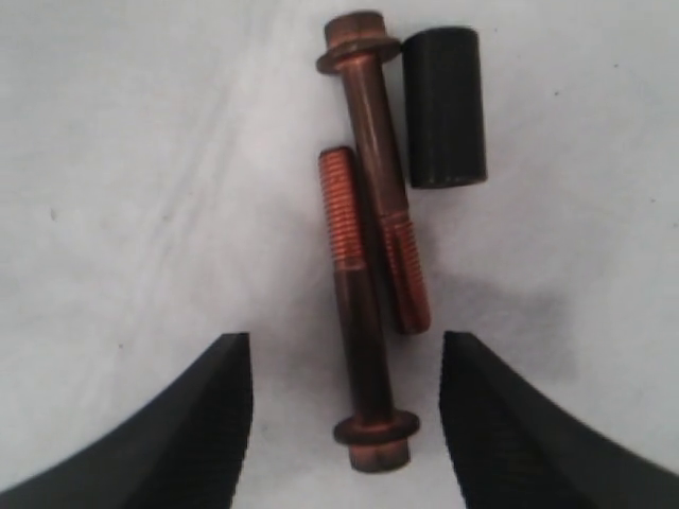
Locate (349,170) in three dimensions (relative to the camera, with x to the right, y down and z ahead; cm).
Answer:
(0.2, -1.5, 12.4)

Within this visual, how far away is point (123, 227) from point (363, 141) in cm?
6.4

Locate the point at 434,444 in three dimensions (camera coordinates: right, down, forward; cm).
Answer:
(2.4, 5.5, 13.7)

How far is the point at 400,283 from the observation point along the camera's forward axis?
124 millimetres

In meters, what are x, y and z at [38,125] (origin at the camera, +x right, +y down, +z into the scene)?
(-0.075, -0.026, 0.131)

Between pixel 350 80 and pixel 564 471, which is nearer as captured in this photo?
pixel 564 471

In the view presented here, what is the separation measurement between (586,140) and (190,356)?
116 mm

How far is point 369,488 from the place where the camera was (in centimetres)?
13.6

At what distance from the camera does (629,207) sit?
0.452 ft

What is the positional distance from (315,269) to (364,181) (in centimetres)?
2.6

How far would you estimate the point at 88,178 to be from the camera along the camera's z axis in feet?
0.43

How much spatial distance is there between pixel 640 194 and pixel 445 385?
74mm

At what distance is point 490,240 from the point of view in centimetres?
13.7

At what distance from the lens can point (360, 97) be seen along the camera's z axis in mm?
122

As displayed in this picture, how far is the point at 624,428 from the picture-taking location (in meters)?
0.14

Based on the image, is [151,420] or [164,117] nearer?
[151,420]

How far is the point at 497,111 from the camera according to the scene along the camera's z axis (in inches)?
5.34

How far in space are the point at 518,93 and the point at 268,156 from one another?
0.07 meters

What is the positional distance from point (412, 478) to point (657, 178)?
0.10m

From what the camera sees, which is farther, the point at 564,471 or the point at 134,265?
the point at 134,265

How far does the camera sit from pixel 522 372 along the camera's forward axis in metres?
0.14
